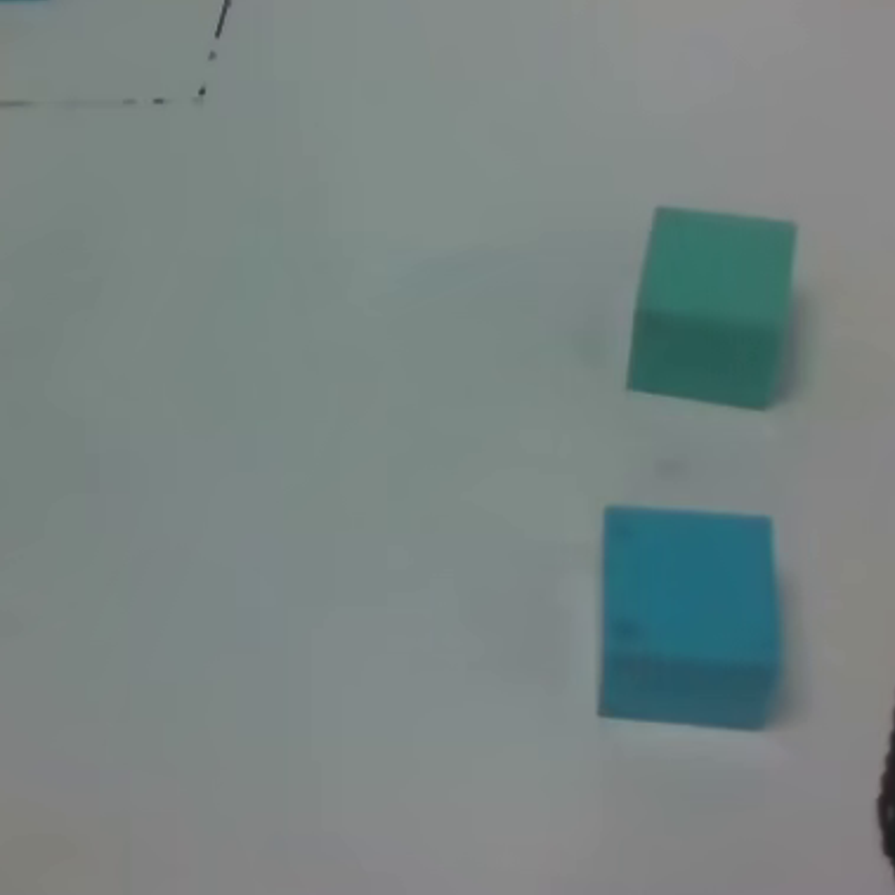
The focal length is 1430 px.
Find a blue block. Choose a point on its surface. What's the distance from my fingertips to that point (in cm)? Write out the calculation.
Where the fingertips would meet: at (271, 705), depth ≈ 12.0 cm
Blue block: at (690, 579), depth ≈ 34.1 cm
Ahead = object depth − fingertip depth = 34.1 − 12.0 = 22.1 cm
Right of the fingertips ≈ 10.3 cm
Down from the fingertips ≈ 2.5 cm
Distance = √(ahead² + right² + down²) = √(22.1² + 10.3² + 2.5²) = 24.5 cm
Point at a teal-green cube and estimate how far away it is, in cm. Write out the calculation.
Position in the image: (716, 279)
Edge pixels: (700, 401), (727, 216)
Apparent span = √((727 − 700)² + (401 − 216)²) = 187 px
True span ≈ 5.2 cm
Distance = focal length × true span / apparent span = 1430 × 5.2 / 187 = 39.8 cm
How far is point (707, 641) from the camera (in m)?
0.332
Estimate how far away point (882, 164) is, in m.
0.462
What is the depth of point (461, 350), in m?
0.436
